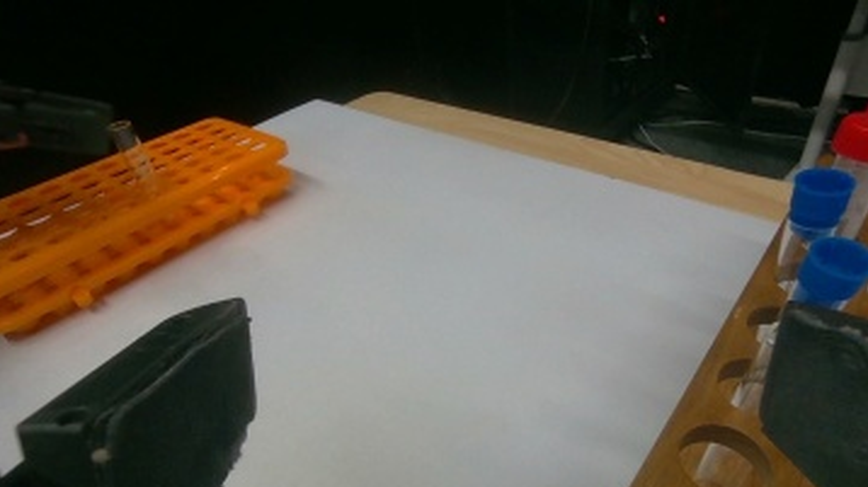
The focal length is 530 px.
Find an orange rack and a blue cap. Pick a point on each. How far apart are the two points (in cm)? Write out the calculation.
Orange rack: pixel (61, 241), depth ≈ 34.8 cm
Blue cap: pixel (823, 185), depth ≈ 16.6 cm
Gap in the image plane ≈ 37.8 cm
Depth gap = 34.8 − 16.6 = 18.2 cm
Distance = √(gap in the image plane² + depth gap²) = √(37.8² + 18.2²) = 42.0 cm
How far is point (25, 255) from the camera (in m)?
0.341
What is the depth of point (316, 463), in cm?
25.2
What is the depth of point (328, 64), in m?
1.375
